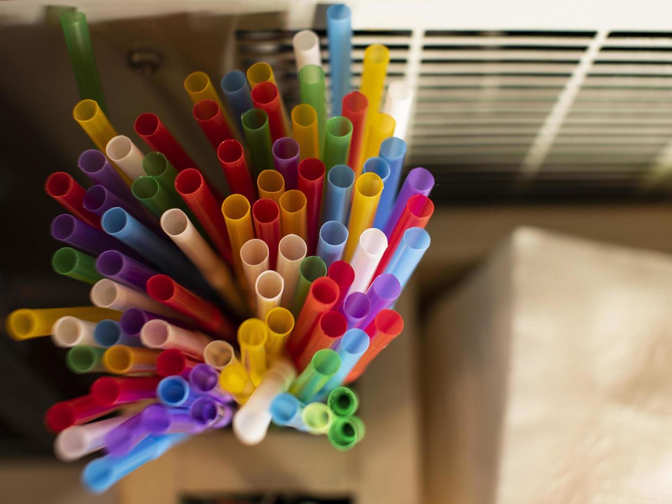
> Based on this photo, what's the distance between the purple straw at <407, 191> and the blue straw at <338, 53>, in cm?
4.8
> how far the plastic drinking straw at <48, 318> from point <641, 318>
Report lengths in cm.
18.2
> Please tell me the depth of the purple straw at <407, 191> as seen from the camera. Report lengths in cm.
22.1
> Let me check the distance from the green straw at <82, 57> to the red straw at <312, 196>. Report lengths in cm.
7.7
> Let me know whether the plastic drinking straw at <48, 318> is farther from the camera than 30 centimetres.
No.
